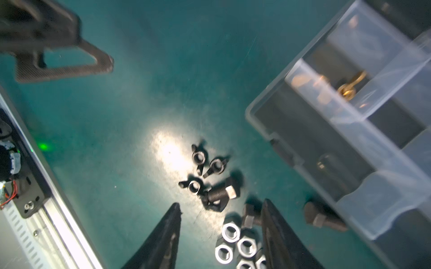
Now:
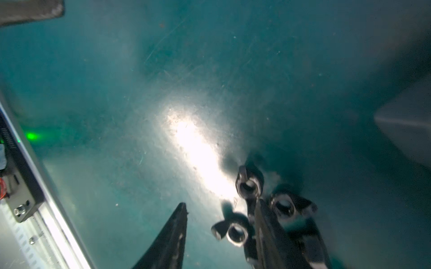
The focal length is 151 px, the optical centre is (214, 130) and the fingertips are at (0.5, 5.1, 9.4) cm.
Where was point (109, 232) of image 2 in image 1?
[107, 210]
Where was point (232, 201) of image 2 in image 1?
[192, 169]
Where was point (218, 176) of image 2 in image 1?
[183, 155]
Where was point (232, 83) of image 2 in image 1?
[188, 102]
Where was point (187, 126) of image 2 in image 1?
[164, 128]
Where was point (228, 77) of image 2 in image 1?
[186, 99]
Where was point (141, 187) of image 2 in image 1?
[134, 170]
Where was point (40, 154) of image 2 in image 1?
[52, 159]
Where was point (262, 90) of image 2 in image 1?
[203, 105]
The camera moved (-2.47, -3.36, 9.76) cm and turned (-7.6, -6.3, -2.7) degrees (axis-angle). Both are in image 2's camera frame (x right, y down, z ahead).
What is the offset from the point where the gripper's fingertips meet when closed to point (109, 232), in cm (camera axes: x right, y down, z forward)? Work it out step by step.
In image 1: (107, 210)
Lens distortion: small
With the camera's turn undone = (107, 210) rotated by (7.6, 6.3, 2.7) degrees = (132, 178)
Parallax in y = 178 - 232 = -54 px
Pixels from centre = 178 - 130 = 48 px
Depth = (focal length * move down - pixels from centre * move ahead) / parallax = (151 * (-3.36) - 48 * 9.76) / (-54) = (-507.36 - 468.48) / (-54) = -975.84 / (-54) = 18.1 cm
Right of the camera ≈ -12.6 cm
Down from the camera ≈ 11.5 cm
Offset = (right, down, depth) - fingertips = (-12.6, 11.5, 18.1) - (0.5, 5.1, 9.4) = (-13.1, 6.4, 8.7) cm
Would the fingertips close on that exact spot? no
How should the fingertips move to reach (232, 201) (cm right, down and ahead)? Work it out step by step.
In image 1: (192, 169)
Lens distortion: small
With the camera's turn undone = (192, 169) rotated by (7.6, 6.3, 2.7) degrees = (208, 147)
Parallax in y = 147 - 201 = -54 px
Pixels from centre = 147 - 130 = 17 px
Depth = (focal length * move down - pixels from centre * move ahead) / parallax = (151 * (-3.36) - 17 * 9.76) / (-54) = (-507.36 - 165.92) / (-54) = -673.28 / (-54) = 12.5 cm
Right of the camera ≈ 1.6 cm
Down from the camera ≈ 5.5 cm
Offset = (right, down, depth) - fingertips = (1.6, 5.5, 12.5) - (0.5, 5.1, 9.4) = (1.1, 0.4, 3.1) cm
Would the fingertips close on that exact spot? no
